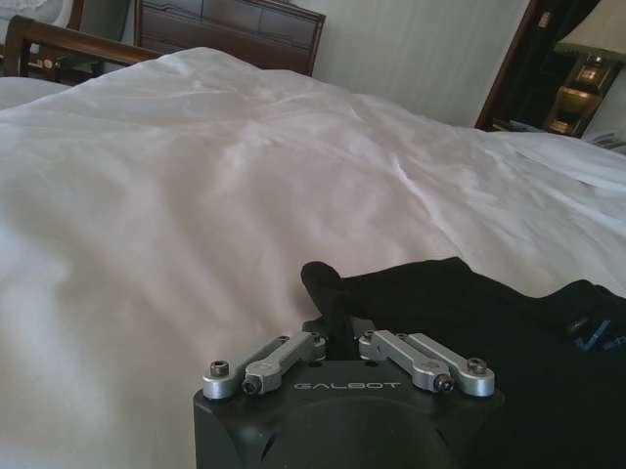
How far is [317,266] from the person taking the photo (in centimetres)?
25.0

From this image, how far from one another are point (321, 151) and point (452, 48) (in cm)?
308.4

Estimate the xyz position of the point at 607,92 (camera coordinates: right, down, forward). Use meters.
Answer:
(1.628, -0.821, 2.134)

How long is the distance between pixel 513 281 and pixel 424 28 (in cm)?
317.7

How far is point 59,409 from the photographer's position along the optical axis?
0.132 m

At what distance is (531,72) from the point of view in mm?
2987

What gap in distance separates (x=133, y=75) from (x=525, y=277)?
617 millimetres

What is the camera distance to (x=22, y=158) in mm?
263

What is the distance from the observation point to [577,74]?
2049 mm

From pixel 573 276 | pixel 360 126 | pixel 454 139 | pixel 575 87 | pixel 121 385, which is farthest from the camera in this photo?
pixel 575 87

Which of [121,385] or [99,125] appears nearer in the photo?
[121,385]

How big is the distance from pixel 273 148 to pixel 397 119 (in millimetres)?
584

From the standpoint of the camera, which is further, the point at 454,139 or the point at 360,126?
the point at 454,139

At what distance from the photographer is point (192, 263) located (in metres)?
0.234

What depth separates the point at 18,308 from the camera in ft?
0.538

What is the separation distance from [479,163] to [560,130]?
171.9cm

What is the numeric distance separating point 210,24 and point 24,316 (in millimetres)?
2656

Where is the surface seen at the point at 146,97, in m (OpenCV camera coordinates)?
(-0.229, -0.193, 0.519)

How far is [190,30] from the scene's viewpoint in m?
2.381

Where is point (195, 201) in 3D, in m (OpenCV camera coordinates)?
(-0.091, -0.029, 0.293)

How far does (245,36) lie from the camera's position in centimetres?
242.3

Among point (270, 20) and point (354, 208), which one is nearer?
point (354, 208)

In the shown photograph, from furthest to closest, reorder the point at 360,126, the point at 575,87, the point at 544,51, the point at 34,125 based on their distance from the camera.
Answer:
the point at 544,51, the point at 575,87, the point at 360,126, the point at 34,125
